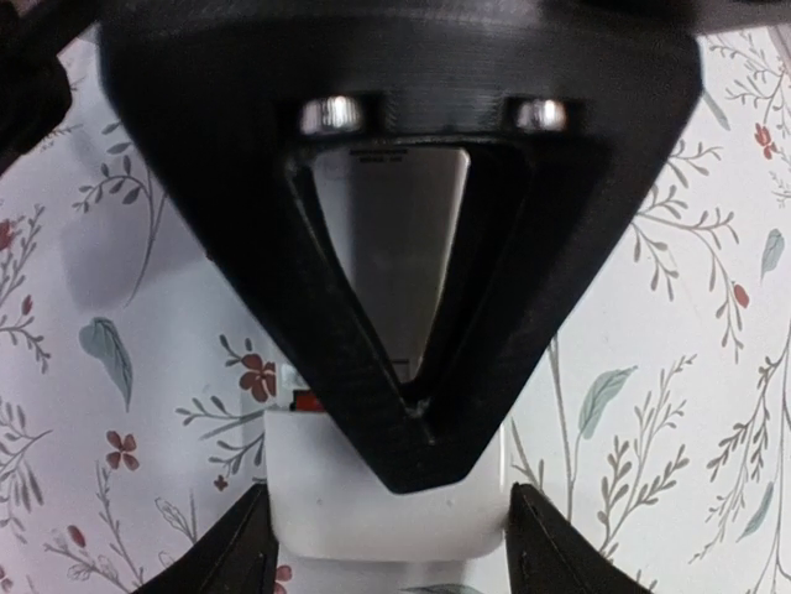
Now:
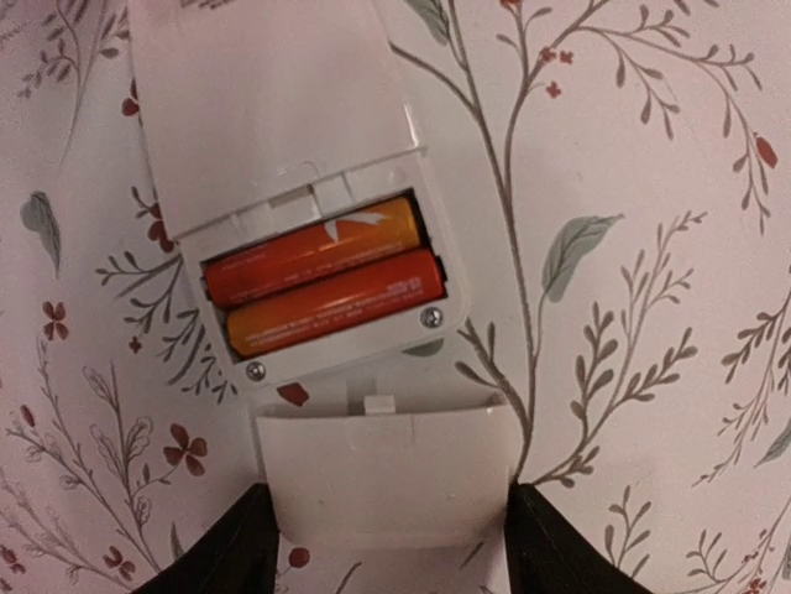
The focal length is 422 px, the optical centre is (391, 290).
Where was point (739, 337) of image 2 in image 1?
[720, 445]
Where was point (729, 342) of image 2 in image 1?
[712, 450]
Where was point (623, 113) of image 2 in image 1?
[638, 284]
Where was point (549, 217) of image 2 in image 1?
[584, 374]
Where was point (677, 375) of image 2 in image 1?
[675, 481]
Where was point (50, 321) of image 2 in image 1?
[115, 450]
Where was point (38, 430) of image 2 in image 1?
[90, 550]
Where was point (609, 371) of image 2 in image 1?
[626, 485]
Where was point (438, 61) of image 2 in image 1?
hidden
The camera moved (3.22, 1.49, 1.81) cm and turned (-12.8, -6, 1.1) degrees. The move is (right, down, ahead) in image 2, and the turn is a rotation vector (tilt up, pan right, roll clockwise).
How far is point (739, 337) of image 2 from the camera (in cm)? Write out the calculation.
Match in image 1: (720, 445)
Lens distortion: too large to triangulate
Depth: about 9.0 cm
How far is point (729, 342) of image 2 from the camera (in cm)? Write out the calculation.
Match in image 1: (712, 450)
Lens distortion: too large to triangulate
Depth: about 9.0 cm
